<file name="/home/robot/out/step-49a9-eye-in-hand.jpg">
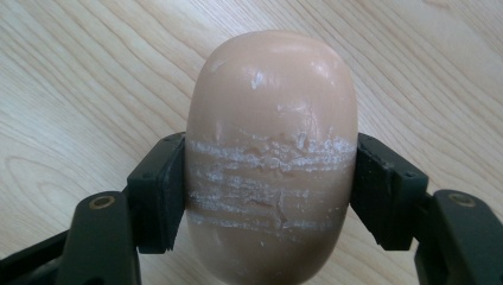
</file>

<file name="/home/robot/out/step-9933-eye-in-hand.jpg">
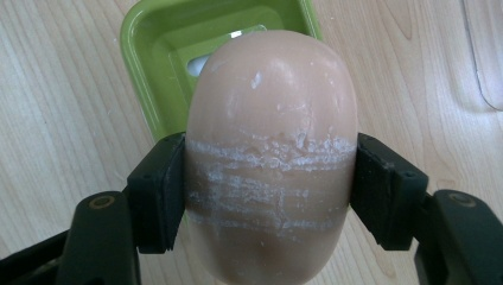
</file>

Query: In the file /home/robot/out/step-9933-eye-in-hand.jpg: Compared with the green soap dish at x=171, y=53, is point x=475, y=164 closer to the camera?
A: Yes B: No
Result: B
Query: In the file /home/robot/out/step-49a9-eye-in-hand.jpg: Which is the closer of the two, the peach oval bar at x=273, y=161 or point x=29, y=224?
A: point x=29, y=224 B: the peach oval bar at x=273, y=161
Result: B
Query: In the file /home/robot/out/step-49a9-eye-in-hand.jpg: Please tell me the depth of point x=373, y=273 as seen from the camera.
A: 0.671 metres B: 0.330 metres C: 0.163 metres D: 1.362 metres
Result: C
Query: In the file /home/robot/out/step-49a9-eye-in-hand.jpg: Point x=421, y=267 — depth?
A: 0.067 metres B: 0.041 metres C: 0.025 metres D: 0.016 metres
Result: A
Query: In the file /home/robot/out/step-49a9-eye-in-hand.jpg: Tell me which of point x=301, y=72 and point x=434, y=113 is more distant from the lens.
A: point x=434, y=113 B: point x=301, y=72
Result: A
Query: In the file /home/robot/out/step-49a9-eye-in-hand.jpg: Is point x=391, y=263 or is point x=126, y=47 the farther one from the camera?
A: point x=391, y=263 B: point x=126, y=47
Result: A
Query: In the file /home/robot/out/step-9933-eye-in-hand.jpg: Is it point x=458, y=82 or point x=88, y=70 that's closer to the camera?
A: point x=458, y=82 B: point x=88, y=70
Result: B
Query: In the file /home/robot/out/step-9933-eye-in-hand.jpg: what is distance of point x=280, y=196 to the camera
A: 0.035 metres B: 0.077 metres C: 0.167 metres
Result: B
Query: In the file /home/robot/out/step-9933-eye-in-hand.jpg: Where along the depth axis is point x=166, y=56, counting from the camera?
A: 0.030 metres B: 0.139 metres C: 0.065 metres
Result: B
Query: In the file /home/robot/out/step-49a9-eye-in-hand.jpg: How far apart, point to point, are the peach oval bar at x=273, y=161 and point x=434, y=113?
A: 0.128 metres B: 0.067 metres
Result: A
